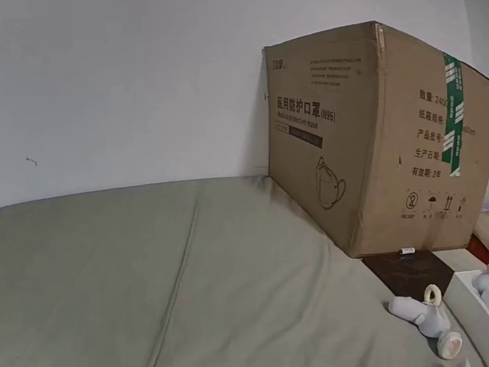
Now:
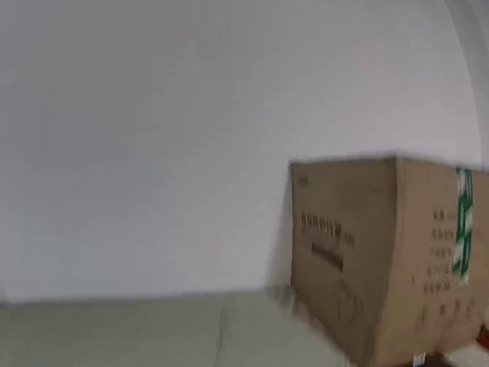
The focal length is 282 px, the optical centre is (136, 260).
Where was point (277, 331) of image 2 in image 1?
[253, 214]
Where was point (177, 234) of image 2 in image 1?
[144, 121]
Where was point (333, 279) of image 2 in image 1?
[312, 160]
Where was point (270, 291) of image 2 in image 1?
[246, 178]
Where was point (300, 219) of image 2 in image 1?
[276, 104]
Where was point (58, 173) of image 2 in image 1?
[14, 71]
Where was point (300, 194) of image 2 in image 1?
[275, 78]
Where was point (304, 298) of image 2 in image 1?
[282, 184]
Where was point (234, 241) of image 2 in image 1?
[205, 127]
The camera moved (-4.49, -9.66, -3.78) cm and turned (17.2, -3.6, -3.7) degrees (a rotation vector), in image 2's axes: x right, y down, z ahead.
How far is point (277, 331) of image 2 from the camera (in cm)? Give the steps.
Same point in image 1: (253, 214)
Lens distortion: too large to triangulate
Depth by eye ≈ 76.1 cm
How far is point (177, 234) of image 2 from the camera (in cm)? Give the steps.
Same point in image 1: (144, 121)
Lens distortion: too large to triangulate
Depth by eye ≈ 109.3 cm
